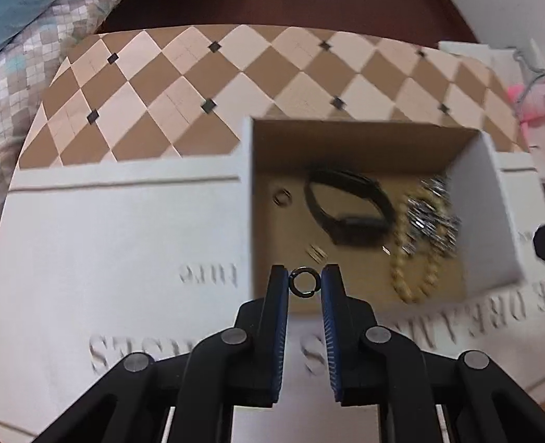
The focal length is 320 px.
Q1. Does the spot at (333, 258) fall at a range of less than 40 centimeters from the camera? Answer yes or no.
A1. Yes

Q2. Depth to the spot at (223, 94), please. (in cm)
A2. 28.3

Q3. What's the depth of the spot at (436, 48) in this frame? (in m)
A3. 0.974

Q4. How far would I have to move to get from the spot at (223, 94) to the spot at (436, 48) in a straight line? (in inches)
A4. 43.4

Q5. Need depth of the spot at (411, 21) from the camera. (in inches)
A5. 40.1

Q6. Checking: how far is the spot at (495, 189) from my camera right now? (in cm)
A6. 18.9

